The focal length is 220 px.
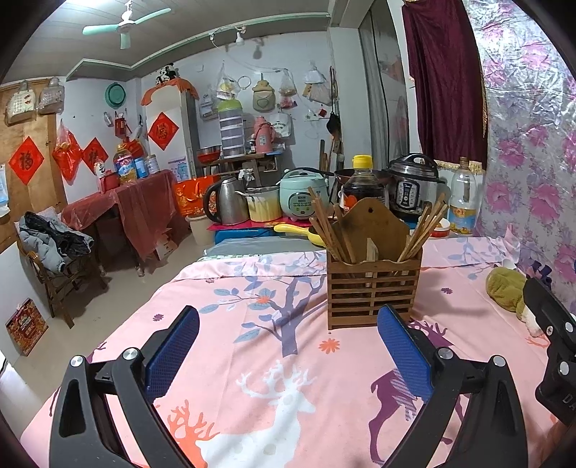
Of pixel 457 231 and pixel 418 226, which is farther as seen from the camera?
pixel 457 231

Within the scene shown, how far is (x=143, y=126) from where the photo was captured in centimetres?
207.5

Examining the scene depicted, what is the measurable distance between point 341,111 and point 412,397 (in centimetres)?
230.0

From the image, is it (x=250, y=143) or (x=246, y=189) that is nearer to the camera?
(x=246, y=189)

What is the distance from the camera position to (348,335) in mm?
316

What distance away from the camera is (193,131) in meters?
2.104

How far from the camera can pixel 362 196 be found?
0.334 m

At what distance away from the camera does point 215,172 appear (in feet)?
6.878

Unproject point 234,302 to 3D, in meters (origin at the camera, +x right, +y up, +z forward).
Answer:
(-0.110, -0.115, 0.427)

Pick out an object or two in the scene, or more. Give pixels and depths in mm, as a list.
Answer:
- slatted wooden holder (372,288): 307 mm

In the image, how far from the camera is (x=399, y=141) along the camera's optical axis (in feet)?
6.423

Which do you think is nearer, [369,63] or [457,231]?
[457,231]

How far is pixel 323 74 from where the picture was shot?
1.819 metres

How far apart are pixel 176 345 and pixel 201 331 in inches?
11.87

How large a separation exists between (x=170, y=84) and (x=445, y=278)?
2.730m

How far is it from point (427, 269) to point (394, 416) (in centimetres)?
38.2

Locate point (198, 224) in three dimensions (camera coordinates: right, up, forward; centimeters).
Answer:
(-82.4, 18.5, 189.2)

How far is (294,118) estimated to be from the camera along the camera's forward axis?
6.883 feet
